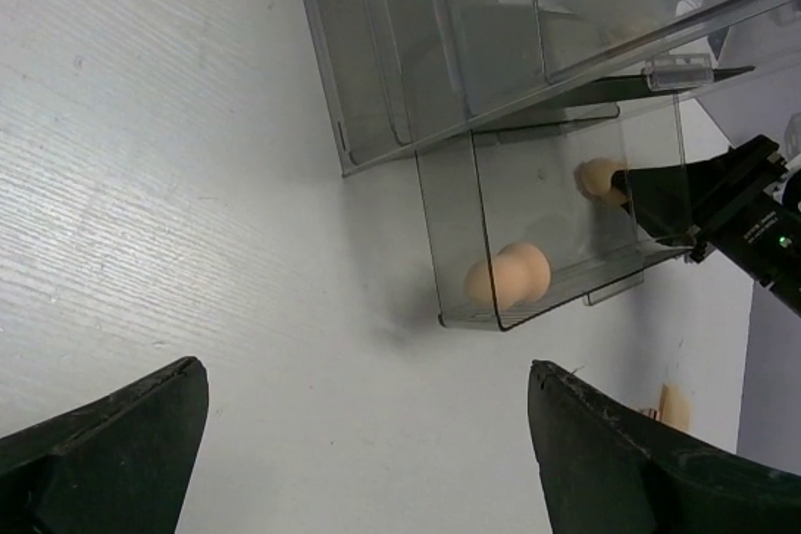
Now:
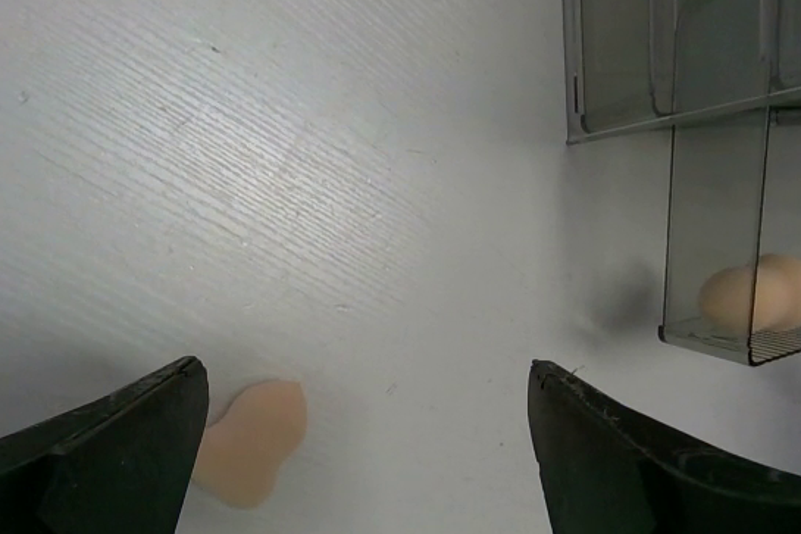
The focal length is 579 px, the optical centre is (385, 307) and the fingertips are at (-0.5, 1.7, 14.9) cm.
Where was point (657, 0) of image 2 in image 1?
[384, 57]
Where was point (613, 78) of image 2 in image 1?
[365, 120]
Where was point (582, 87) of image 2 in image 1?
[345, 129]
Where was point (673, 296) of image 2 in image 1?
[445, 288]
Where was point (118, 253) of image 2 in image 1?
out of view
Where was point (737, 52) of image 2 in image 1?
[441, 92]
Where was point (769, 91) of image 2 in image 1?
[466, 119]
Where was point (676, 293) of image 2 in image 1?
[447, 286]
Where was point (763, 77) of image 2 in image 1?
[460, 109]
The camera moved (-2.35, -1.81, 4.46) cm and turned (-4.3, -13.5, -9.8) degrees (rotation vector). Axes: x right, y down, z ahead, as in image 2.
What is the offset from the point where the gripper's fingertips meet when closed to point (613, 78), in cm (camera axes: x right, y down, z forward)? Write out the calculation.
Same point in image 1: (365, 120)
Lens distortion: small
With the camera's turn undone = (365, 120) rotated by (4.3, 13.5, 9.8) degrees = (542, 76)
Disparity in x = 542 − 613 = -71 px
Pixels from centre = 542 − 385 = 157 px
Depth = (focal length × move right − pixels from centre × move ahead) ÷ disparity = (579 × (-2.35) − 157 × 4.46) ÷ (-71) = (-1360.65 − 700.22) ÷ (-71) = -2060.87 ÷ (-71) = 29.0 cm
Right of the camera ≈ 11.5 cm
Down from the camera ≈ -11.6 cm
From the fingertips = (right, down, depth) − fingertips = (11.5, -11.6, 29.0) − (-0.5, 1.7, 14.9) = (12.0, -13.3, 14.1) cm
If I closed now, would that point be between the fingertips? no
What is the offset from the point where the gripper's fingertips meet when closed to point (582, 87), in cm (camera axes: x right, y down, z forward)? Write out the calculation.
Same point in image 1: (345, 129)
Lens distortion: small
With the camera's turn undone = (345, 129) rotated by (4.3, 13.5, 9.8) degrees = (519, 84)
Disparity in x = 519 − 582 = -63 px
Pixels from centre = 519 − 385 = 134 px
Depth = (focal length × move right − pixels from centre × move ahead) ÷ disparity = (579 × (-2.35) − 134 × 4.46) ÷ (-63) = (-1360.65 − 597.64) ÷ (-63) = -1958.29 ÷ (-63) = 31.1 cm
Right of the camera = (x − centre x) × depth ÷ focal length = (582 − 385) × 31.1 ÷ 579 = 10.6 cm
Down from the camera = (y − centre y) × depth ÷ focal length = (87 − 307) × 31.1 ÷ 579 = -11.8 cm
From the fingertips = (right, down, depth) − fingertips = (10.6, -11.8, 31.1) − (-0.5, 1.7, 14.9) = (11.1, -13.5, 16.2) cm
If I closed now, would that point be between the fingertips? no
